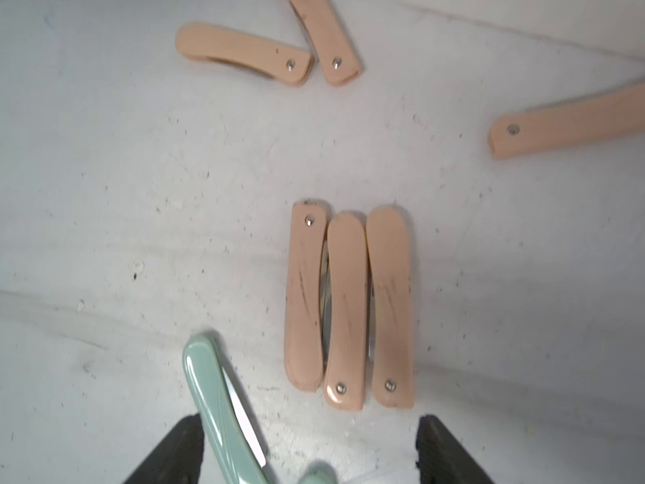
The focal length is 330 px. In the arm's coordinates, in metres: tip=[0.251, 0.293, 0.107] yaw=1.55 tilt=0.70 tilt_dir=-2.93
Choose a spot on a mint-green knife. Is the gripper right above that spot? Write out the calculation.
Mint-green knife: pixel (226, 410)
Going straight down, the gripper lands at: (340, 384)
Offset right in the picture ≈ -0.065 m
Offset up in the picture ≈ -0.016 m
Picture right, in the arm's axes = (cos(yaw), sin(yaw)) = (cos(1.55), sin(1.55)) = (0.021, 1.000)
Picture up, in the arm's axes = (-sin(yaw), cos(yaw)) = (-1.000, 0.021)
Move = offset right · picture right + offset up · picture up = -0.065 · (0.021, 1.000) + (-0.016) · (-1.000, 0.021) = (0.015, -0.065) m
Goal = tip + move = (0.251, 0.293) + (0.015, -0.065) = (0.266, 0.228) m
Distance to move = √(0.015² + (-0.065)²) = 0.067 m
Lined up (within 0.02 m)? 0.067 ≥ 0.02, so no
